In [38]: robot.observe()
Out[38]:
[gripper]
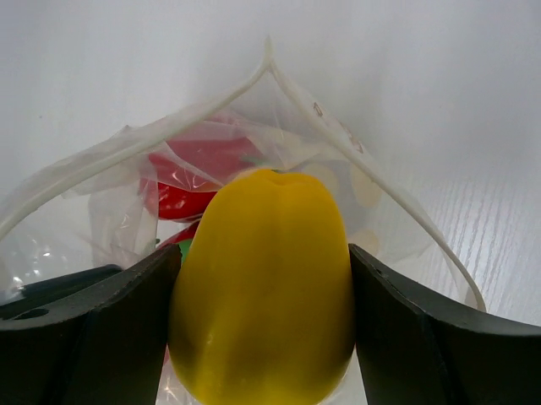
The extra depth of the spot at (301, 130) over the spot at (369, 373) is 14.9 cm.
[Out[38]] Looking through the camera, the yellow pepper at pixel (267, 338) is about 10.0 cm away.
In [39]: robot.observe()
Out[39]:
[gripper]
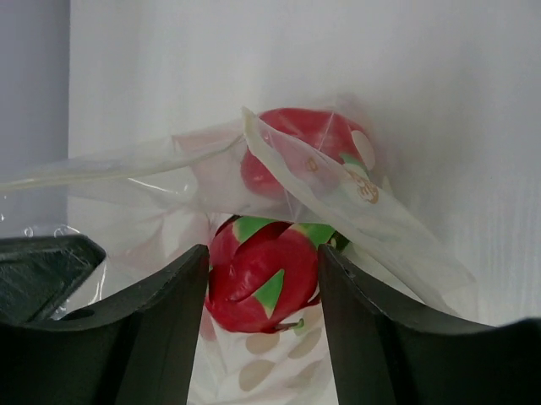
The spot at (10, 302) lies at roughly 10.8 cm from the camera.
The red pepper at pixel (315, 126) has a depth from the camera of 23.3 cm.
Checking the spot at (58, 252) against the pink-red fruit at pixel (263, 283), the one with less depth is the spot at (58, 252).
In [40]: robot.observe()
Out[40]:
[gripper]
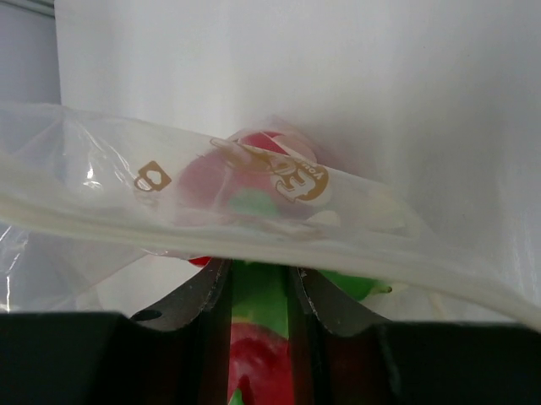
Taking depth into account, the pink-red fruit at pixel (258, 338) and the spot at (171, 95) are 28.2 cm apart.
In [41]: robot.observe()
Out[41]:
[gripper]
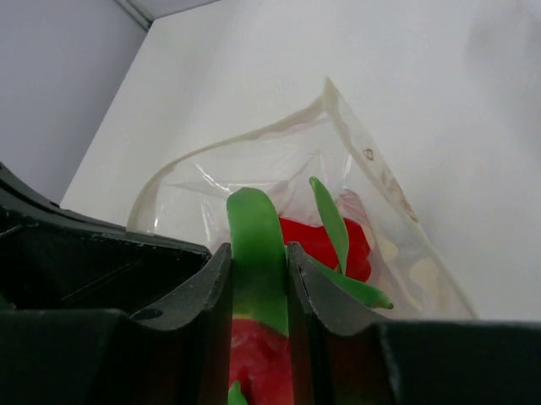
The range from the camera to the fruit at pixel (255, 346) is 15.3 cm.
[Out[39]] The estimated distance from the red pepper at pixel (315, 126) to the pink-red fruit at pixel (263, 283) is 11.4 cm.
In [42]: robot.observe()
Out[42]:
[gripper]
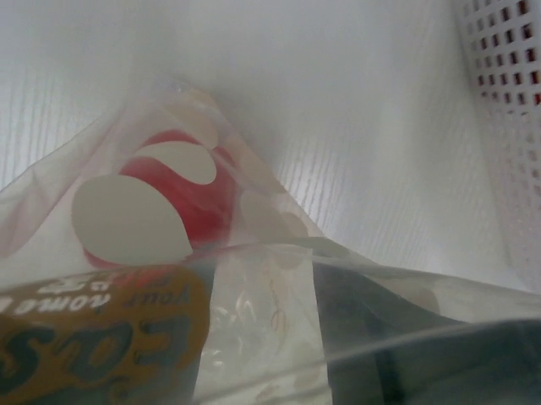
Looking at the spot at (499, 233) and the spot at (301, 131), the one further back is the spot at (499, 233).
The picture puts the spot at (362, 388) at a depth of 7.5 cm.
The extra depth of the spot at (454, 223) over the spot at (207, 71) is 4.4 cm.
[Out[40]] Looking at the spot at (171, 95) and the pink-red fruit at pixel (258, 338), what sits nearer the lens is the pink-red fruit at pixel (258, 338).
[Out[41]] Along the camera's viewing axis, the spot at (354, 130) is 36.0 cm out.
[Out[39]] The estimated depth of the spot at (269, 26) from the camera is 33.0 cm.
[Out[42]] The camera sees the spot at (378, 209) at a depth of 24.0 cm.
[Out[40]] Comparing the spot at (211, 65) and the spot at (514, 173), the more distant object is the spot at (211, 65).
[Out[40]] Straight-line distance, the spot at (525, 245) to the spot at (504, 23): 9.6 cm.
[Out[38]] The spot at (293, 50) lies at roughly 26.1 cm from the camera.
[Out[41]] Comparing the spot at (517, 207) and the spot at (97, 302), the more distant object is the spot at (517, 207).
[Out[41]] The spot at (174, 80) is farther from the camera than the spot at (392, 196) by 29.7 cm.
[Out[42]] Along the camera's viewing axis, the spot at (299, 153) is 22.4 cm out.
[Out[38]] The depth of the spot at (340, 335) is 10.8 cm.
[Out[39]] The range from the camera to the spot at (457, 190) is 22.4 cm.
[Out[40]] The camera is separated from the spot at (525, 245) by 13.9 cm.
